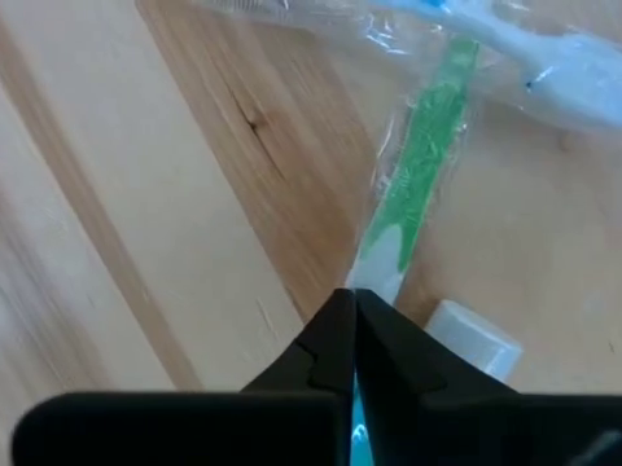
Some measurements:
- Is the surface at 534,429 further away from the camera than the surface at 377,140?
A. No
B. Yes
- A. No
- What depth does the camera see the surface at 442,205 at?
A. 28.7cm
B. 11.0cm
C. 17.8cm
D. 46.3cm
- B. 11.0cm
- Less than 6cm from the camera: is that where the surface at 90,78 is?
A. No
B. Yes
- A. No
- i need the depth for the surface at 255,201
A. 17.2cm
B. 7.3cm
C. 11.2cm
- C. 11.2cm
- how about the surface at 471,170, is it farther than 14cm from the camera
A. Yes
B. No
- B. No
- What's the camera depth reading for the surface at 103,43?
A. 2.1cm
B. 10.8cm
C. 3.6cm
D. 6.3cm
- B. 10.8cm
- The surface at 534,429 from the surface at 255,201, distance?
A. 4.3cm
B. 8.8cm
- B. 8.8cm
